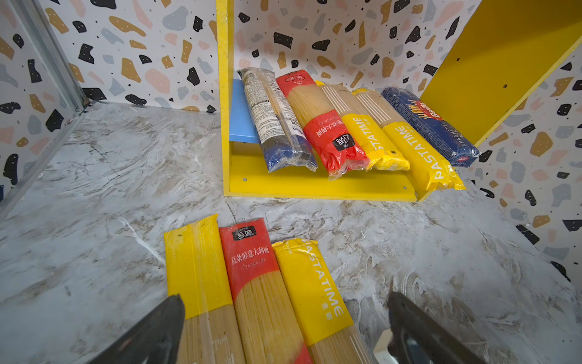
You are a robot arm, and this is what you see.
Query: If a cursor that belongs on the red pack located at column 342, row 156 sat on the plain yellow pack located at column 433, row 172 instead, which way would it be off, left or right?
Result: Right.
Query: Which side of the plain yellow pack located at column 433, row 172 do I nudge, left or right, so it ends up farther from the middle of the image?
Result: Left.
